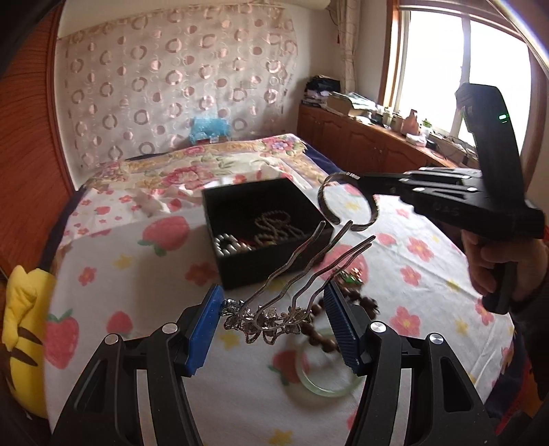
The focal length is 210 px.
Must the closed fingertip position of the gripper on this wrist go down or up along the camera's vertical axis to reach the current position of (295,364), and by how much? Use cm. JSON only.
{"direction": "down", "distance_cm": 8.4}

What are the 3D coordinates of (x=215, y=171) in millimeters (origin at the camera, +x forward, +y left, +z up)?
(1034, 306, 320)

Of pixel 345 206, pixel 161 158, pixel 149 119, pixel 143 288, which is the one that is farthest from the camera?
pixel 149 119

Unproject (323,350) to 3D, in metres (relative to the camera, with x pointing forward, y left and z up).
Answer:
(0.167, -0.045, -0.106)

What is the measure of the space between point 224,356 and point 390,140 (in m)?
1.542

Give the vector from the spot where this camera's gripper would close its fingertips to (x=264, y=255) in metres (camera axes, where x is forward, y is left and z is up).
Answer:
(0.073, 0.009, 0.013)

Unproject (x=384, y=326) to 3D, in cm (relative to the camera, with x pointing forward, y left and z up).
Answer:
(7.3, -4.5, -3.8)

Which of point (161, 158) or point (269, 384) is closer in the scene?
point (269, 384)

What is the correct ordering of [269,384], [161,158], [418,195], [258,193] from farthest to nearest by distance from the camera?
[161,158] → [258,193] → [269,384] → [418,195]

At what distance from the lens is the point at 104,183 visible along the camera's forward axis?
82.9 cm

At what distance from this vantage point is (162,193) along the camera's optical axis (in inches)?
32.28

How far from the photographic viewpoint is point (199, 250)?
0.261 m

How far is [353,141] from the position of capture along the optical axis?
5.001 feet

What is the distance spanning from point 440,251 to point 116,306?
49.2 centimetres

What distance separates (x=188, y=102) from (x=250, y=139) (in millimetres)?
747

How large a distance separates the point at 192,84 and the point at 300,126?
3.998ft

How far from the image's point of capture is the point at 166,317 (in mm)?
186

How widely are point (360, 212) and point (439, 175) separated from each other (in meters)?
0.210

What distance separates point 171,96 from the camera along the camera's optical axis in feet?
4.655

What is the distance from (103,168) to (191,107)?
1027 mm

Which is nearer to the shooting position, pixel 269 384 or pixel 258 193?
pixel 269 384

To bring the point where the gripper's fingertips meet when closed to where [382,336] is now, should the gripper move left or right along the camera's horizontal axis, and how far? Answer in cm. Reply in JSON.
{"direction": "right", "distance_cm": 4.2}

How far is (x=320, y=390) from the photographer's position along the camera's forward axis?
144 millimetres

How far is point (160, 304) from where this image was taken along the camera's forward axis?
0.196 meters

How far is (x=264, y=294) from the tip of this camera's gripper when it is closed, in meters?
0.096

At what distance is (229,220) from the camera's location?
29.6 cm

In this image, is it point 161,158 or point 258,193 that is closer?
point 258,193
